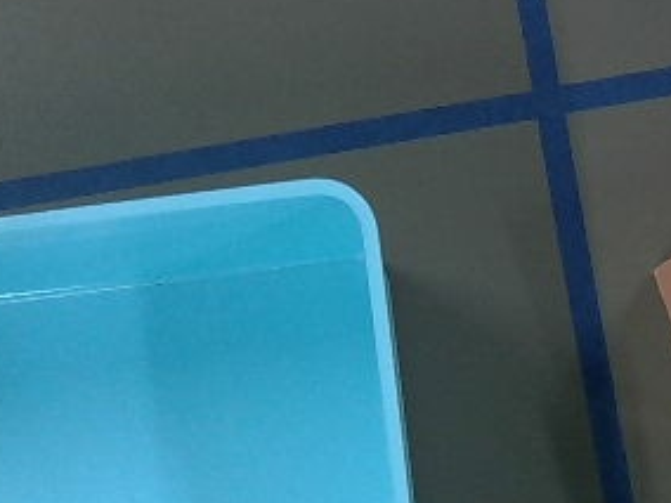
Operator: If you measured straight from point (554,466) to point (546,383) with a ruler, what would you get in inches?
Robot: 1.1
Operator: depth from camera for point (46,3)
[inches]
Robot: 16.1
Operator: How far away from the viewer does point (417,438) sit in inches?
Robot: 14.8
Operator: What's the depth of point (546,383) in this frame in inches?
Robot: 14.6
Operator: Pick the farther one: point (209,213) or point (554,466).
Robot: point (554,466)
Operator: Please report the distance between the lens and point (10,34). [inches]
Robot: 16.2
